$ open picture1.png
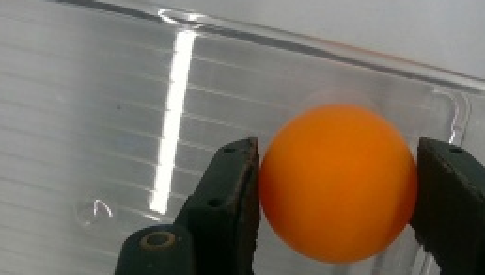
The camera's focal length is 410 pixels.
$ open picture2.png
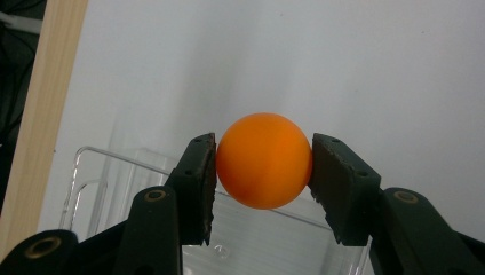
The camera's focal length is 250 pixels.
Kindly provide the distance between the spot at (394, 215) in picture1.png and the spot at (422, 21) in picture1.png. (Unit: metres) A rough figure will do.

0.08 metres.

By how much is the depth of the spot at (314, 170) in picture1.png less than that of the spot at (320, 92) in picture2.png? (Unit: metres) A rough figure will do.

0.16 metres.

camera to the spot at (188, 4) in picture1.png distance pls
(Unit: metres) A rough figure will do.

0.15 metres.

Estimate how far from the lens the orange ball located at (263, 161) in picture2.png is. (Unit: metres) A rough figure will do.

0.08 metres.

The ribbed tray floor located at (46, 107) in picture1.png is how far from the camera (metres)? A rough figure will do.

0.17 metres.

